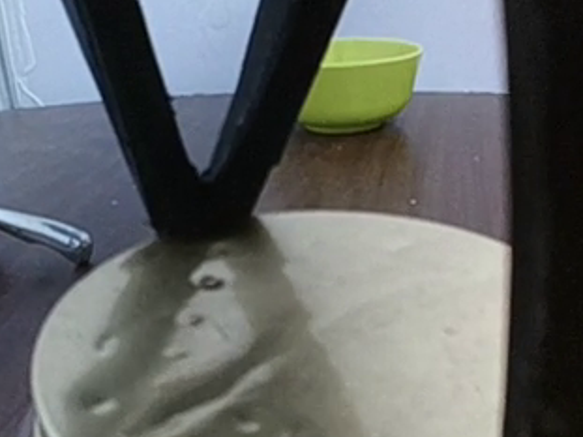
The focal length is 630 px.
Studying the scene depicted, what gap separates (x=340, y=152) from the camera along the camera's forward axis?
38.6 centimetres

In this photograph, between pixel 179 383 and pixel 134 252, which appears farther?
pixel 134 252

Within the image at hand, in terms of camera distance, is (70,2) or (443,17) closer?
(70,2)

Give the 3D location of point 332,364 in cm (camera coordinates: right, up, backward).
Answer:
(0.5, -1.8, -7.5)

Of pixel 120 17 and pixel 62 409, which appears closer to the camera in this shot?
pixel 62 409

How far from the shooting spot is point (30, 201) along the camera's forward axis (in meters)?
0.36

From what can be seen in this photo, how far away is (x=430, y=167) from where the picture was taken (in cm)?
34.8

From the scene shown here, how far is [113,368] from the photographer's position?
0.252 ft

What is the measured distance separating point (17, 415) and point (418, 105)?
0.38 metres

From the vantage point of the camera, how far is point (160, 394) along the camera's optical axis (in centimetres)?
7.2

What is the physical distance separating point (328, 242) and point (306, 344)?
0.03 m

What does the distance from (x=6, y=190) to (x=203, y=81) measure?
287 mm

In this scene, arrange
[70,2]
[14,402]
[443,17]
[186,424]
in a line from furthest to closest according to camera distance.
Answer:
[443,17]
[14,402]
[70,2]
[186,424]

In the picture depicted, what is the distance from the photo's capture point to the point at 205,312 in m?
0.09

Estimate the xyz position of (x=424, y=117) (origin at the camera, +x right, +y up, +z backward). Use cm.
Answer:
(9.5, 7.3, -44.3)

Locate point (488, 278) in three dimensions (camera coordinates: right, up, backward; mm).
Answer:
(29, -9, -90)

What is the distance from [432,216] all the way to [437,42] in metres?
0.29

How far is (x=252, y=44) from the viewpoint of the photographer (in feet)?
0.40

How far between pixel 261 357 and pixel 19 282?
22.3cm

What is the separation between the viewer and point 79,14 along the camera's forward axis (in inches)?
3.70

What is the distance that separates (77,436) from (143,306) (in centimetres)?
2.8

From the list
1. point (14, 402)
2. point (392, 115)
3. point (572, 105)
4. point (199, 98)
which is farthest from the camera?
point (199, 98)

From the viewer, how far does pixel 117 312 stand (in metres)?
0.09
